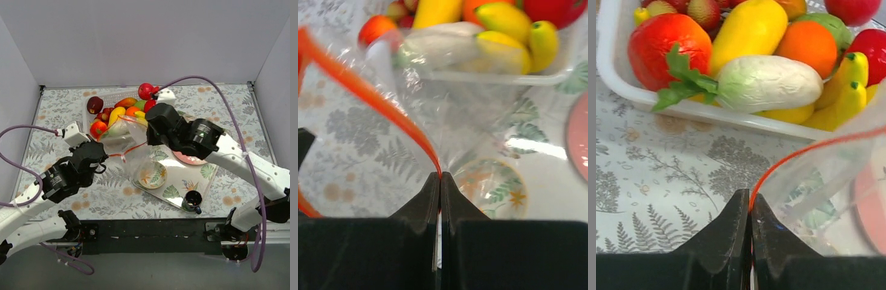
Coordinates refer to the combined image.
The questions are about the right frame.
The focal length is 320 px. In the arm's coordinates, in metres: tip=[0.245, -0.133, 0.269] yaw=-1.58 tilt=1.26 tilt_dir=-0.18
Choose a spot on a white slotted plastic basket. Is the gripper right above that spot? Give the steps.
White slotted plastic basket: pixel (619, 59)
Going straight down, the gripper lands at: (644, 243)
Gap right in the image ≈ -0.060 m
Gap up in the image ≈ 0.160 m
Image right, in the arm's axes = (cos(yaw), sin(yaw)) = (cos(-1.58), sin(-1.58)) = (-0.009, -1.000)
Image up, in the arm's axes = (-sin(yaw), cos(yaw)) = (1.000, -0.009)
Move = gap right · image right + gap up · image up = -0.060 · (-0.009, -1.000) + 0.160 · (1.000, -0.009) = (0.161, 0.059) m
Target = tip + move = (0.245, -0.133) + (0.161, 0.059) = (0.406, -0.074) m
Length of the move = √(0.161² + 0.059²) = 0.171 m
Lined up (within 0.02 m)? 0.171 ≥ 0.02, so no
